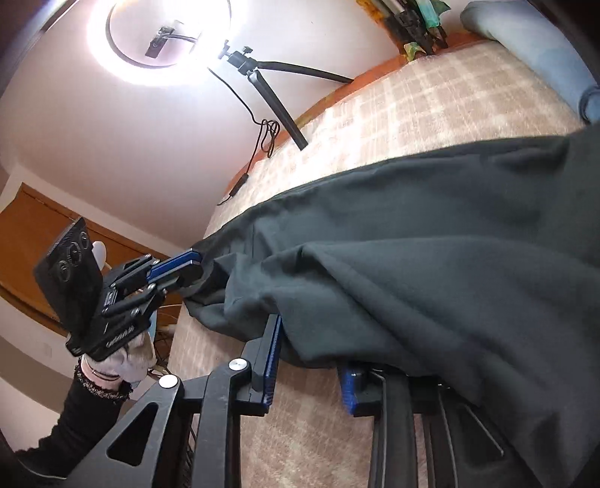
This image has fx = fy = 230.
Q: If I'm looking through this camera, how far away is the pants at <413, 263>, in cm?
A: Somewhere near 7.7 centimeters.
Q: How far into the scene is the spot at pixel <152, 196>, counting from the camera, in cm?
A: Close to 88.9 centimeters.
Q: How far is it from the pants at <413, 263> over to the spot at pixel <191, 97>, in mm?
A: Estimated: 600 millimeters.
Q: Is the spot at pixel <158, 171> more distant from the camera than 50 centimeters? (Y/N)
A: Y.
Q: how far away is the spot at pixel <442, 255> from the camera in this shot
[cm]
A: The spot at pixel <442, 255> sits about 7.3 centimeters away.
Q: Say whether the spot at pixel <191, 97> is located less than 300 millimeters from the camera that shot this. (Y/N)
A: N.
